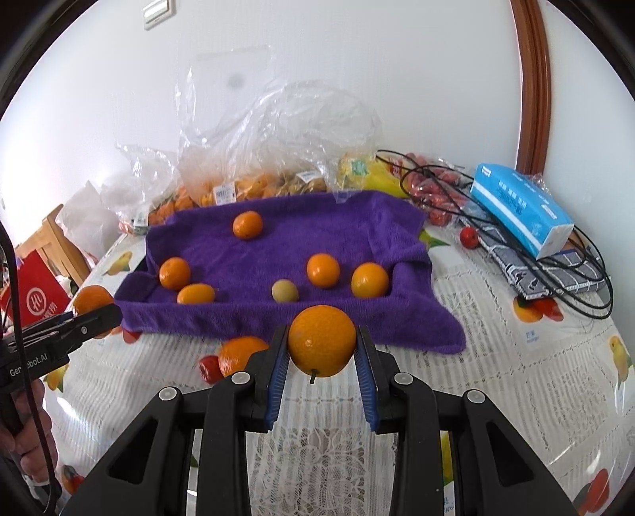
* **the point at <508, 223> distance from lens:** 25.5 centimeters.
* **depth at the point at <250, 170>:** 37.2 centimeters.
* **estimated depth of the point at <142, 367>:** 18.7 centimeters.
